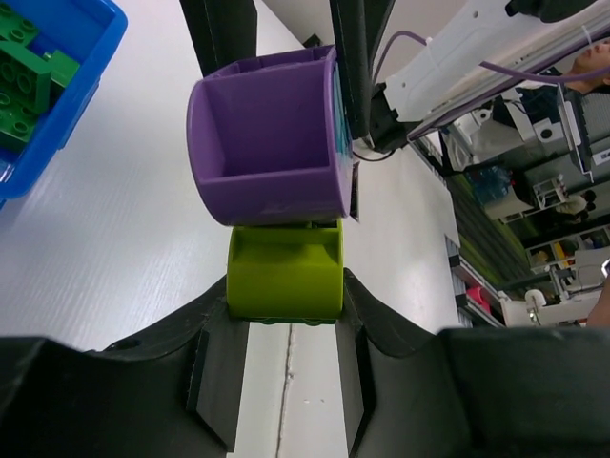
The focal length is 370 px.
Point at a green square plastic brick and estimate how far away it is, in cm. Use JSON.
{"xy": [24, 72], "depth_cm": 26.6}
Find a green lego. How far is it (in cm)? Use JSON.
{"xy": [64, 67], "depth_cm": 30.0}
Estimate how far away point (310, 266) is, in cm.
10.2
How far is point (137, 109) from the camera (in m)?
0.382
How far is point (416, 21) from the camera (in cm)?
74.4
